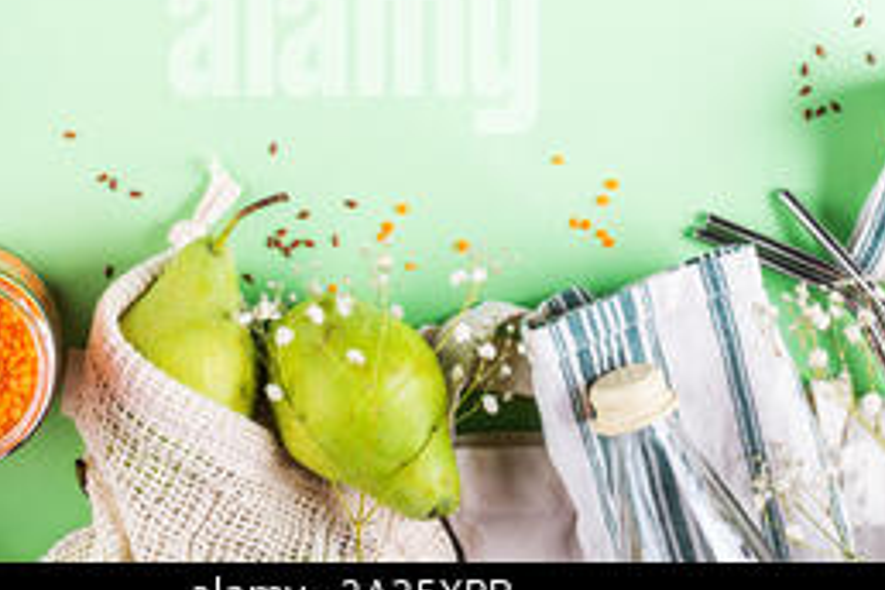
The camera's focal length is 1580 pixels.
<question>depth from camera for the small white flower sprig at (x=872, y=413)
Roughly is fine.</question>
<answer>24 in</answer>
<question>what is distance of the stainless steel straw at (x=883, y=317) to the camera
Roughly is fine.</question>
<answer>25 in</answer>
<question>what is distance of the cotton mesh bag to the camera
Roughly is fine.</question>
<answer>23 in</answer>
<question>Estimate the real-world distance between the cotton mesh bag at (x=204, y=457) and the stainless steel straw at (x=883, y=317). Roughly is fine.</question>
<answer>11 in</answer>
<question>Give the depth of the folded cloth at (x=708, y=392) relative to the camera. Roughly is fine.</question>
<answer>24 in</answer>
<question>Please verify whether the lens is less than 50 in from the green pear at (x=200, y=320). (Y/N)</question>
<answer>Y</answer>
